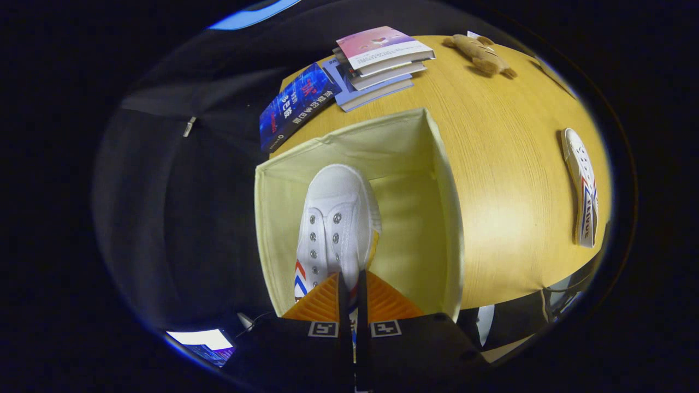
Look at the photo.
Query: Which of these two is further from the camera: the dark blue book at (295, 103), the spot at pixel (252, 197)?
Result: The spot at pixel (252, 197)
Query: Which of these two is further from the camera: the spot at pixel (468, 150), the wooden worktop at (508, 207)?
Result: The spot at pixel (468, 150)
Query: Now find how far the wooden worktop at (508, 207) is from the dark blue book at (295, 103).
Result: About 0.489 m
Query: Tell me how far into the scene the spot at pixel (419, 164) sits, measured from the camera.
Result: About 0.223 m
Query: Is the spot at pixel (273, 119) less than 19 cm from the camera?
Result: No
